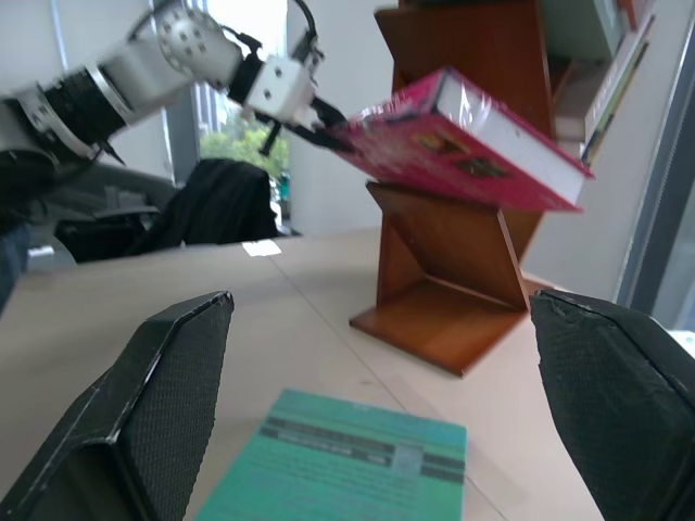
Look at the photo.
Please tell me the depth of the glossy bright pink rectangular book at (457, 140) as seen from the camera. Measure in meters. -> Its depth is about 0.279 meters.
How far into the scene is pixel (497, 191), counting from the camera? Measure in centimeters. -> I'd say 34.2 centimeters.
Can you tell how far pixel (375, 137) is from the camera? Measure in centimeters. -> Approximately 34.2 centimeters.
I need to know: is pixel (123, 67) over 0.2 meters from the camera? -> Yes
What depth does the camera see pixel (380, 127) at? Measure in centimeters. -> It's about 31.7 centimeters away.
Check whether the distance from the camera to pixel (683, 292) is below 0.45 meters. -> No
